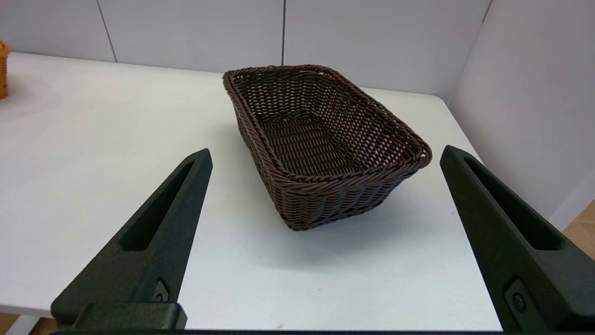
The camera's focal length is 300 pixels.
Question: please estimate depth for the dark basket near (320, 144)
In cm, please.
Answer: The dark basket near (320, 144) sits about 46.3 cm away.

Question: Point (185, 67) is less than 100 cm from camera, true? (yes/no)
Answer: yes

Question: Give me the depth of point (398, 202). In cm, please.
Answer: Approximately 38.9 cm.

